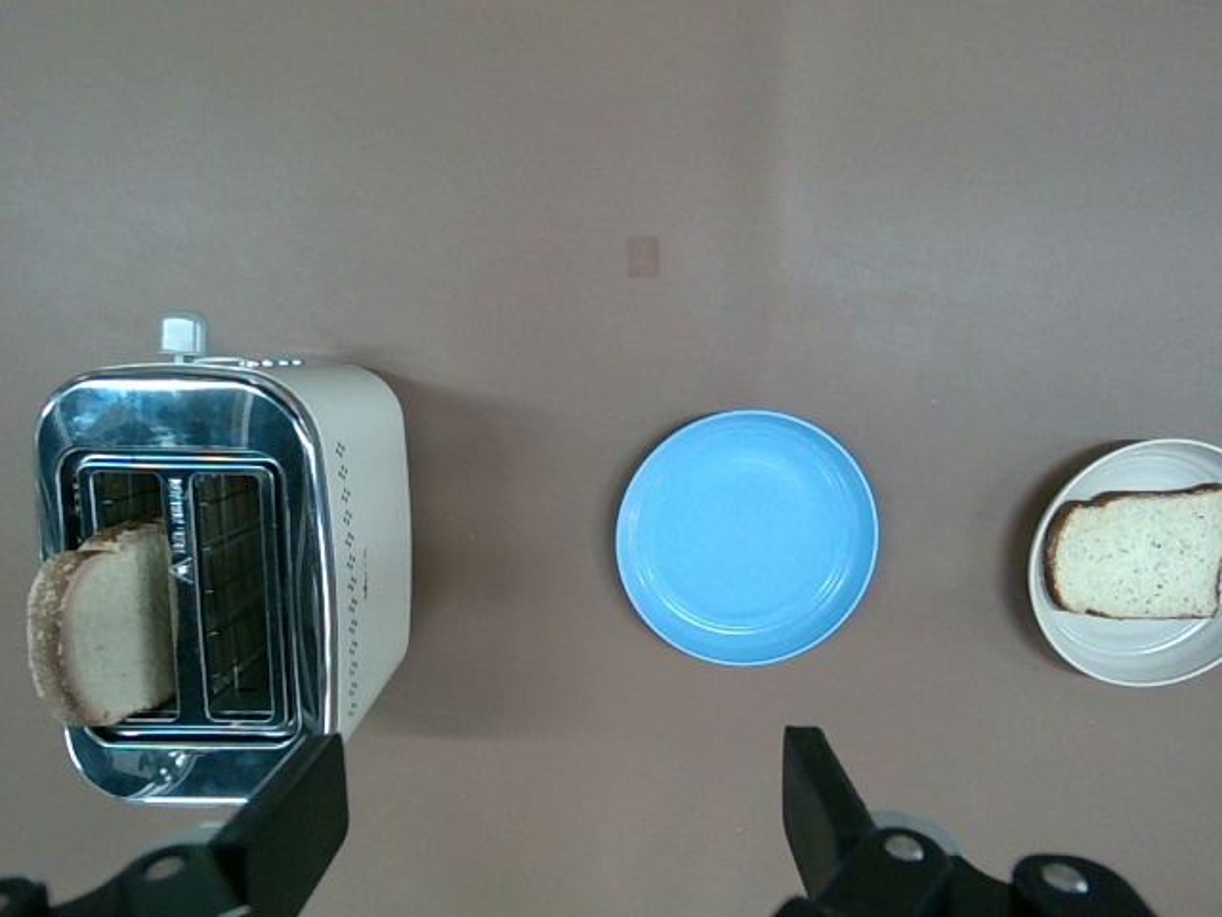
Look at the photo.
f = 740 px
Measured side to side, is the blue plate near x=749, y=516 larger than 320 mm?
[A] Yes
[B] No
B
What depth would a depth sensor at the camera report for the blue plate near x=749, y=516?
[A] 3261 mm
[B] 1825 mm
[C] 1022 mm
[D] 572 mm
D
